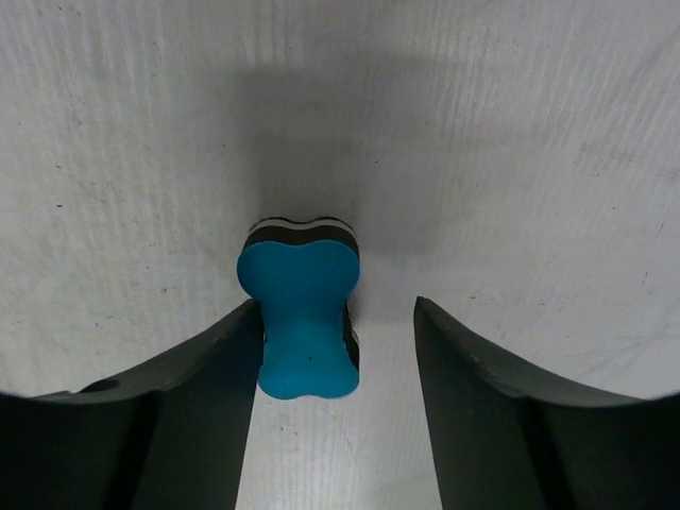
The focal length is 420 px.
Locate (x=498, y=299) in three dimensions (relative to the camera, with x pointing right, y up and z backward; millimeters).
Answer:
(69, -17, -180)

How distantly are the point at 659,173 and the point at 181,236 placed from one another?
0.185 m

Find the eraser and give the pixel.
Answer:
(304,319)

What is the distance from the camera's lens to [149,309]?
0.186 meters

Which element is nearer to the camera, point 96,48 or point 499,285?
point 96,48

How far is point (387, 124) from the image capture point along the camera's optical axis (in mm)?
144

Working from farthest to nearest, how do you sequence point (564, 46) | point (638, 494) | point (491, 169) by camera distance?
point (491, 169), point (564, 46), point (638, 494)

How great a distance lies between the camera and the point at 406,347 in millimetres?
195

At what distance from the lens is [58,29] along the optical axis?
13.0 centimetres

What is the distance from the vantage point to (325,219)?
0.501 feet

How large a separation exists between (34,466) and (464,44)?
14.6cm

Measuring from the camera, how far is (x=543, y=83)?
13.7 cm

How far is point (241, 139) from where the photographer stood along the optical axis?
147 millimetres

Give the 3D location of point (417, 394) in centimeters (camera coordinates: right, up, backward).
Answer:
(3.9, -6.9, -21.3)

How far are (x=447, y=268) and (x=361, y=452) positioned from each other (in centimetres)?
13.0

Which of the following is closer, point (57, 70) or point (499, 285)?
point (57, 70)

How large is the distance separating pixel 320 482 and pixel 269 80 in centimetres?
22.8

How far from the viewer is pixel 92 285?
18.0cm
